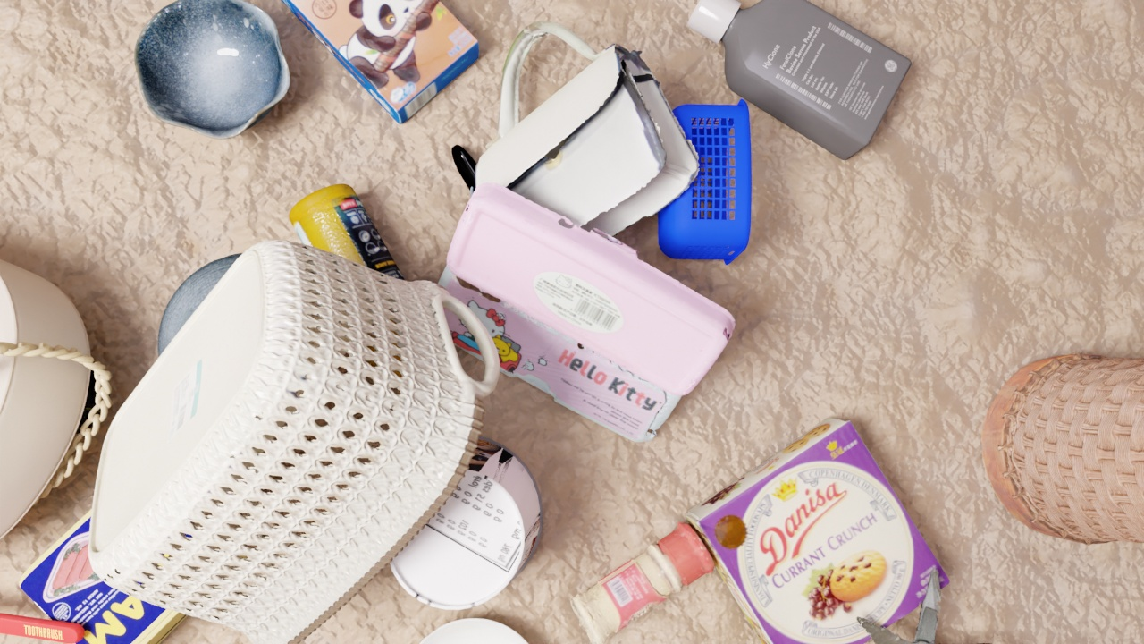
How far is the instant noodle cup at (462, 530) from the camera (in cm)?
56.7
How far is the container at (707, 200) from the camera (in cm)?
62.7
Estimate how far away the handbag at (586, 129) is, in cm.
59.8
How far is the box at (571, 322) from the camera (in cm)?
58.6
